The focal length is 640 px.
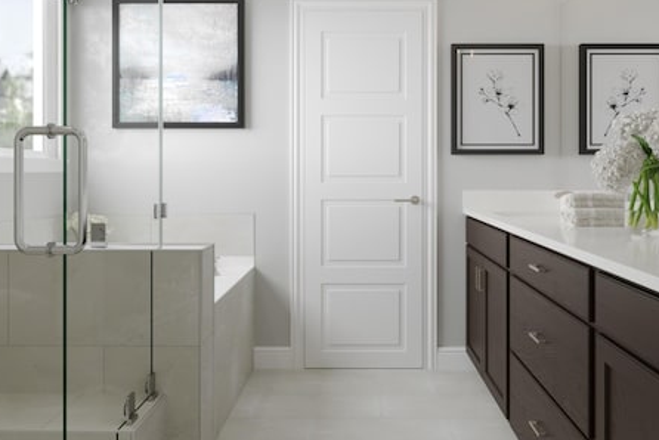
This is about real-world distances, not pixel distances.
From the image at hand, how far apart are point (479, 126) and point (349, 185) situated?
0.77 m

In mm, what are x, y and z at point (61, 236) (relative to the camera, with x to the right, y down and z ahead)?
(-583, 36, 1431)

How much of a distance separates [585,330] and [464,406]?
4.92 feet

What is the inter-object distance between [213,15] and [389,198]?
136 centimetres

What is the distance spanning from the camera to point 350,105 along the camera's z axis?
3.46 meters

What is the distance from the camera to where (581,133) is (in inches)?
128

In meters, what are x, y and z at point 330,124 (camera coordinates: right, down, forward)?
(0.01, -0.52, 3.47)

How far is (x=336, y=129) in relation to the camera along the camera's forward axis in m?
3.47

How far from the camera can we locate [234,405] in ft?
9.89

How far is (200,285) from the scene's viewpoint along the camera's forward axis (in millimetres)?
1914

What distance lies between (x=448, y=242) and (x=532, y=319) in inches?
54.6

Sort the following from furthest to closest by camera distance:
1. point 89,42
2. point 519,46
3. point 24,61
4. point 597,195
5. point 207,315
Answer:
point 519,46 → point 597,195 → point 207,315 → point 89,42 → point 24,61

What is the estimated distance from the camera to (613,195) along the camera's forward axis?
2491 mm

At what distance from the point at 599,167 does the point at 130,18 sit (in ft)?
5.22

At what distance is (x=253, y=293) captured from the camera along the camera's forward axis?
139 inches

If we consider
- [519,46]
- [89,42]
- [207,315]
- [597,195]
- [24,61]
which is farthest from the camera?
[519,46]

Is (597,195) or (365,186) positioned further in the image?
(365,186)

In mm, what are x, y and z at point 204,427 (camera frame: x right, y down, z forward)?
(-376, 627, 1998)

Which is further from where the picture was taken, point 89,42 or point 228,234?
point 228,234

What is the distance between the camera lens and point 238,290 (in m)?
3.03

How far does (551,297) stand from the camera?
6.27 ft

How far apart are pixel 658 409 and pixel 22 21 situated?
1447 millimetres

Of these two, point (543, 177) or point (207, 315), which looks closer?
point (207, 315)
